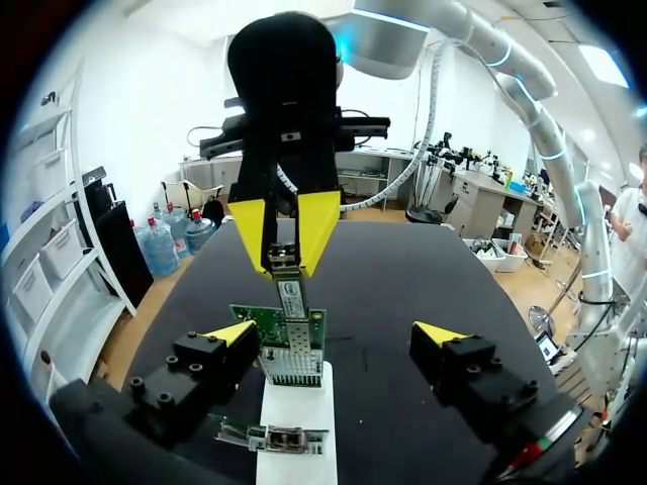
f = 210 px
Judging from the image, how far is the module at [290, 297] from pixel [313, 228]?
4.1 cm

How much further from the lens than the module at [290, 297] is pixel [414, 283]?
26.9 cm

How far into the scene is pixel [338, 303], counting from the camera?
33.3 cm

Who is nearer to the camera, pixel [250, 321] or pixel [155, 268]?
pixel [250, 321]

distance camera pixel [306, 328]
13.1 cm

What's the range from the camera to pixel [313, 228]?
9.6 cm

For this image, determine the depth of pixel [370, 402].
19.7 cm

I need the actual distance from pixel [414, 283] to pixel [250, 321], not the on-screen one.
34.3 cm

